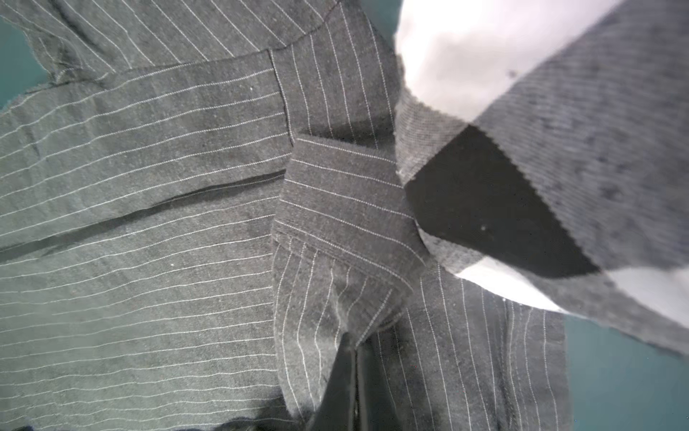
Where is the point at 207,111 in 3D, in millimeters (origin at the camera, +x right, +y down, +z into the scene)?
(-83, -55, 145)

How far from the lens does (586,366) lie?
0.144 meters

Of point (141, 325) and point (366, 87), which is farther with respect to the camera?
point (141, 325)

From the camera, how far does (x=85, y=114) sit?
0.520ft

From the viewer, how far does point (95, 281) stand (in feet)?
0.615

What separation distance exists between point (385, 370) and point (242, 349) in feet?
0.341

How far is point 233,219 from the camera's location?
155 millimetres

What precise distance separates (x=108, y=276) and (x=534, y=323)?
0.294m

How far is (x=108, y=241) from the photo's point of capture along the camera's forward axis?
0.580 feet

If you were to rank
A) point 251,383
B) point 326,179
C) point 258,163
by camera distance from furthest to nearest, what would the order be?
point 251,383 > point 258,163 > point 326,179

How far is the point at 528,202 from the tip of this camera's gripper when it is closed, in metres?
0.078

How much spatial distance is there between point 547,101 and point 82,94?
243mm

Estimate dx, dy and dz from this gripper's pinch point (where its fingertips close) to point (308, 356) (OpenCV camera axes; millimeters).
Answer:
(-18, 18, 26)

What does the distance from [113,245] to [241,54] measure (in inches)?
6.32

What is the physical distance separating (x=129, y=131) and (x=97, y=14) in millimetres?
65

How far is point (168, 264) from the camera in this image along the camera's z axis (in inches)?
6.82

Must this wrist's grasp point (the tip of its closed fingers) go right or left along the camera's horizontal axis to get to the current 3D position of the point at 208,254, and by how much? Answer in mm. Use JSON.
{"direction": "left", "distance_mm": 93}

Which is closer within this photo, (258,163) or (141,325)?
(258,163)

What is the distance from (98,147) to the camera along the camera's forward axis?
161 mm

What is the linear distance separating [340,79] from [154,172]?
5.21 inches

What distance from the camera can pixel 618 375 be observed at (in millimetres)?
143

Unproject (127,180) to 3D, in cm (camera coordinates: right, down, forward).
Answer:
(-14.6, -1.8, 16.1)

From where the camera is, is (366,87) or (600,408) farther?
(600,408)

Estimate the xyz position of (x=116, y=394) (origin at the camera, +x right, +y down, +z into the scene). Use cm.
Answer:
(-19.5, 14.6, 20.4)

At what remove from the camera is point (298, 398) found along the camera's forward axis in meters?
0.128

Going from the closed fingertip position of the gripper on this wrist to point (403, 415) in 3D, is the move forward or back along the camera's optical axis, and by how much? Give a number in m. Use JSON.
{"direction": "forward", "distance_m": 0.044}

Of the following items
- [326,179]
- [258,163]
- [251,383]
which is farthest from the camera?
[251,383]
